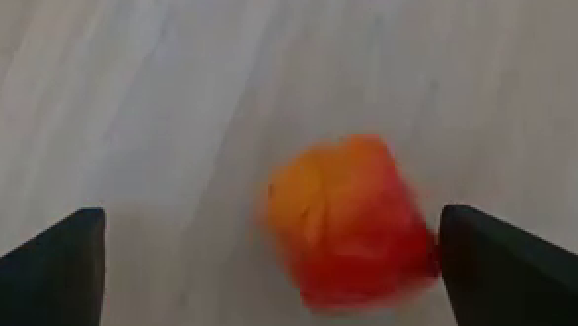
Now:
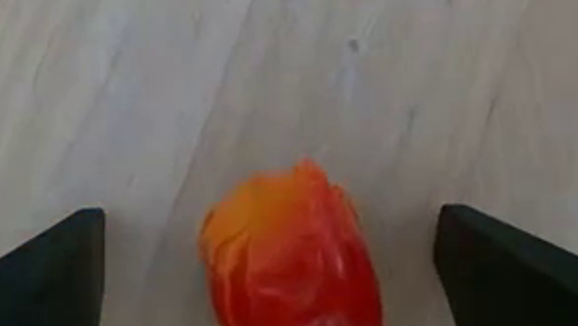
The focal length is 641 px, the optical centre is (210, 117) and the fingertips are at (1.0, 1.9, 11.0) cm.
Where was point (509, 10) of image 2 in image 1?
out of view
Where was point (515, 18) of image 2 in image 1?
[523, 3]
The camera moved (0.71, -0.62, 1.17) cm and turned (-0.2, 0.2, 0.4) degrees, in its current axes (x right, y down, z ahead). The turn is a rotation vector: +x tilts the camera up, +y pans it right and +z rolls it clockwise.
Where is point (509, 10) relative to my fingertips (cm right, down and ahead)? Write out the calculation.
In image 1: out of view, so can't triangulate
Depth ≈ 12.0 cm
Right of the camera = (x - centre x) * depth / focal length = (509 - 210) * 12.0 / 641 = 5.6 cm
Down from the camera = (y - centre y) * depth / focal length = (10 - 117) * 12.0 / 641 = -2.0 cm
From the fingertips = (right, down, depth) - fingertips = (5.6, -2.0, 12.0) - (1.0, 1.9, 11.0) = (4.6, -3.9, 1.0) cm
Between the fingers? no
